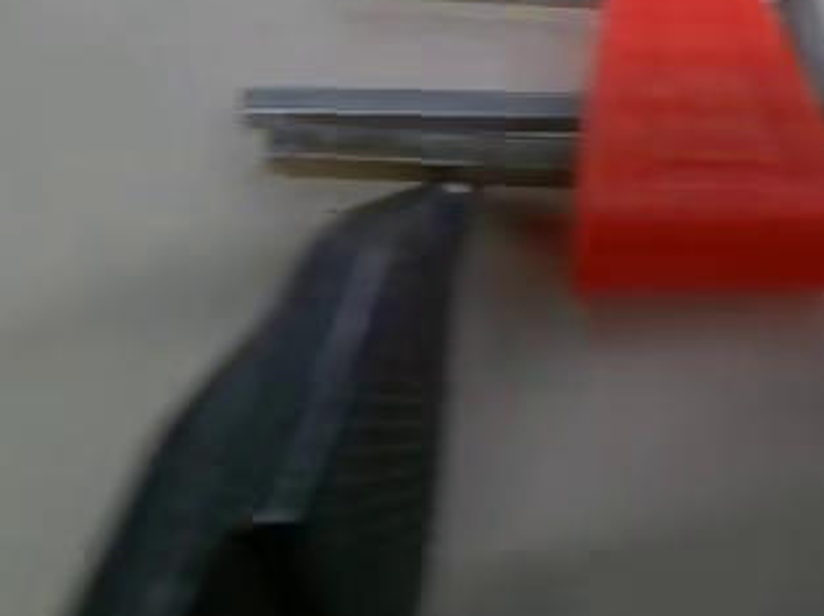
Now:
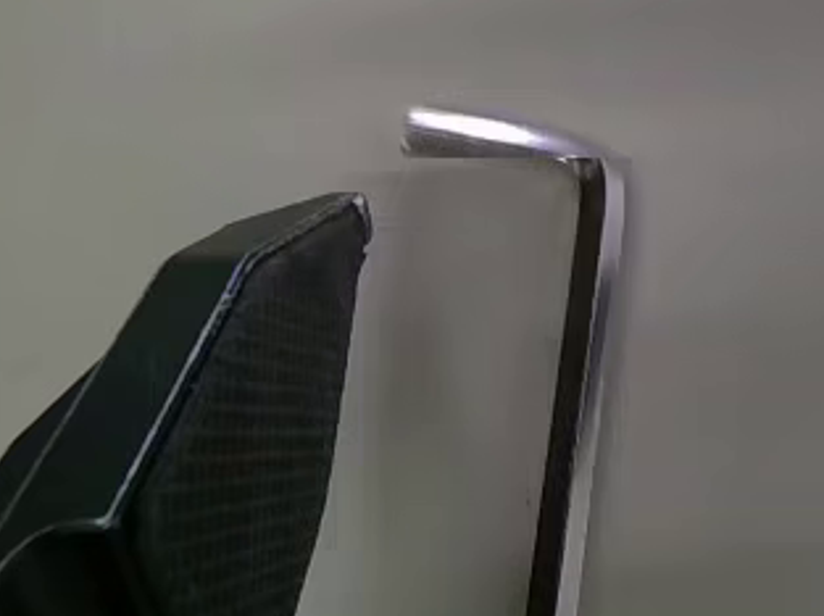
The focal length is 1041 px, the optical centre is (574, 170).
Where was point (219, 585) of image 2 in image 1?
on the gripper
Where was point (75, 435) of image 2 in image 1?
on the gripper
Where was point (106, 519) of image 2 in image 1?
on the gripper
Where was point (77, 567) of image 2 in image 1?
on the gripper
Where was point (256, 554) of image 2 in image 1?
on the gripper
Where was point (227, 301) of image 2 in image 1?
on the gripper
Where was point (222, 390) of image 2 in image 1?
on the gripper
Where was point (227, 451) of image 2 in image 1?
on the gripper
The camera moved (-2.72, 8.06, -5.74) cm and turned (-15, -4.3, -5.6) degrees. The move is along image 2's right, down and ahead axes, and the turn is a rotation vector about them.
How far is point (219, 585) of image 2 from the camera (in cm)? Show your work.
Same point in image 1: it moves with the camera, so can't triangulate
Depth by eye ~ 6.7 cm
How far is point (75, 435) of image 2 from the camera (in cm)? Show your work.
Same point in image 1: it moves with the camera, so can't triangulate
Depth by eye ~ 6.1 cm
